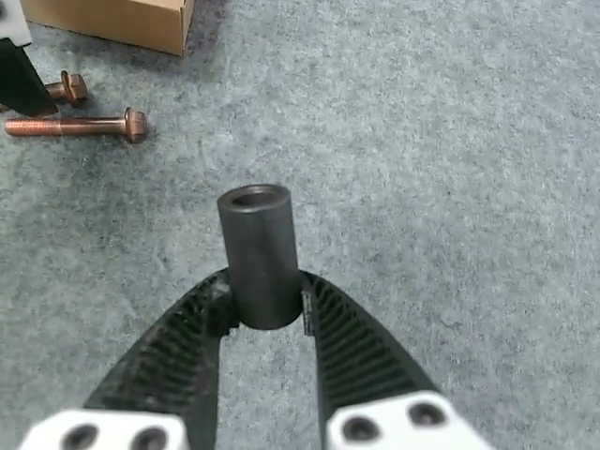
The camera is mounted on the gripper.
Is the upright dark sleeve at (x=258, y=247) at a shallower depth than the bolts at (x=80, y=125)? (yes/no) -> Yes
Range to the spot at pixel (x=382, y=53)? -> Seen from the camera, the spot at pixel (x=382, y=53) lies at a depth of 307 mm.
Estimate how far from the lens the spot at pixel (x=335, y=91) is. -> From the lens, the spot at pixel (x=335, y=91) is about 292 mm away.
Farther one, the spot at pixel (x=588, y=370) or the spot at pixel (x=25, y=321)? -> When the spot at pixel (x=588, y=370) and the spot at pixel (x=25, y=321) are compared by camera distance, the farther is the spot at pixel (x=588, y=370).
